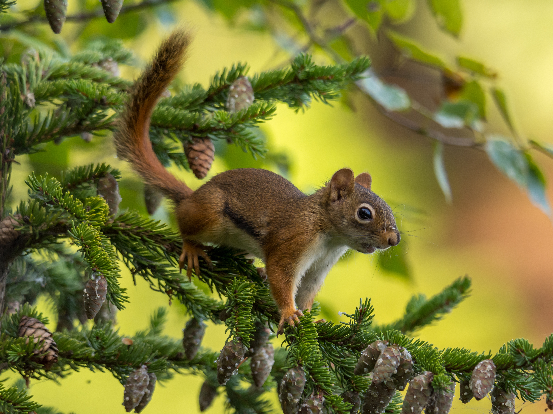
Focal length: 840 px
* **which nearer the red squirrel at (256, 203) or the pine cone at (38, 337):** The pine cone.
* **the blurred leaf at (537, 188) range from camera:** 61.1 centimetres.
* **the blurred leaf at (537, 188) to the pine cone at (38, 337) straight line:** 36.2 centimetres.
